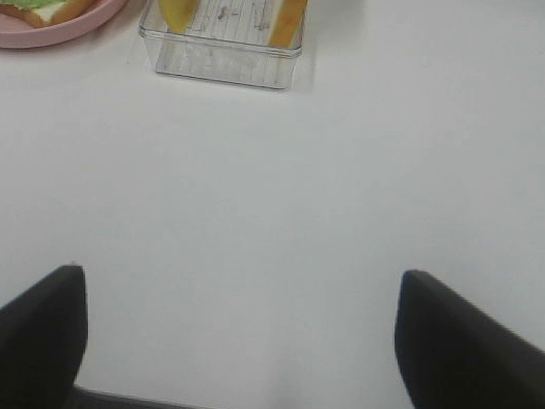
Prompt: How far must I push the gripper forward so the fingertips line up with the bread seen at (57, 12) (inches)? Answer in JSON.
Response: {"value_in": 14.8}

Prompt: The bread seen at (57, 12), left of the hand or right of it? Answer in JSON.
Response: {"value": "left"}

